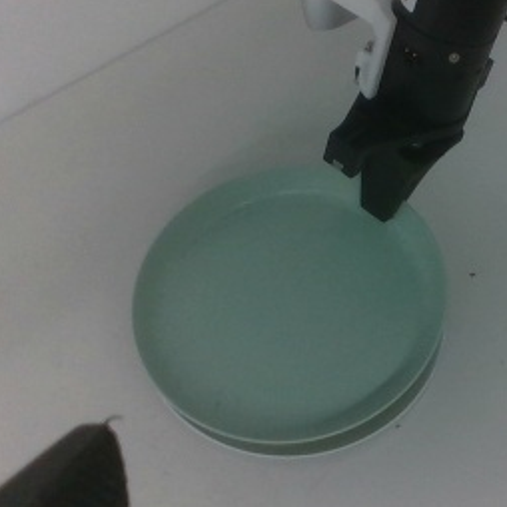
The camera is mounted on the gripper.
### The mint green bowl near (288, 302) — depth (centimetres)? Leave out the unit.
58.1

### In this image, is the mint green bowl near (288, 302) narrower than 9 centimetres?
nope

